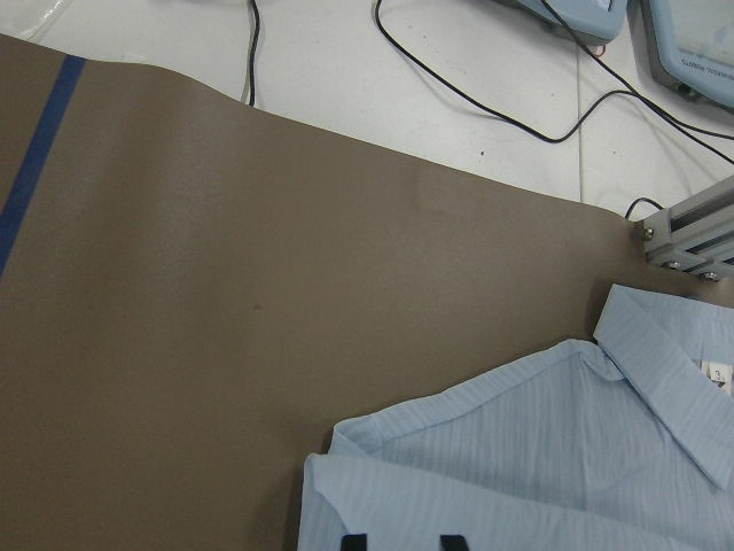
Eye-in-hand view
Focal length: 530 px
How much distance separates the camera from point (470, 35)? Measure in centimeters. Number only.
53.5
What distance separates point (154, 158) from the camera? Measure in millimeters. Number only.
281
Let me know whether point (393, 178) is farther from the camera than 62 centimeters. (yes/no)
No
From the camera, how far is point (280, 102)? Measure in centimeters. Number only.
44.1
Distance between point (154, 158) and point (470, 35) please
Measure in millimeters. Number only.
380
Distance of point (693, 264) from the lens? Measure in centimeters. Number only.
35.7
